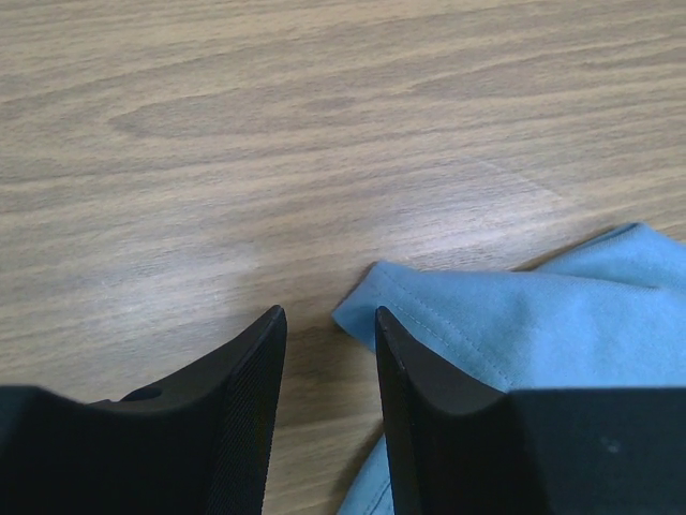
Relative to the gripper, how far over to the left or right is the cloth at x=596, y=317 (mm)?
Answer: right 92
